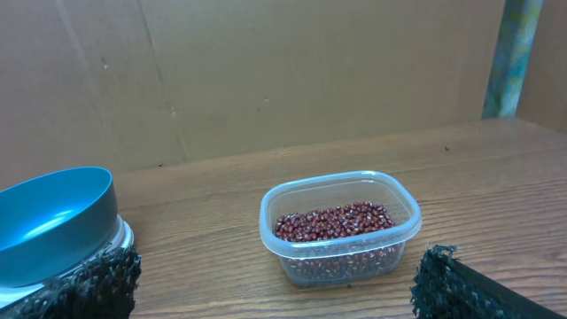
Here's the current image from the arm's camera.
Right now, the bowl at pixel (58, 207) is 43.6 cm from the gripper tips.
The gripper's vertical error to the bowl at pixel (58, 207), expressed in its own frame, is 15.7 cm down.
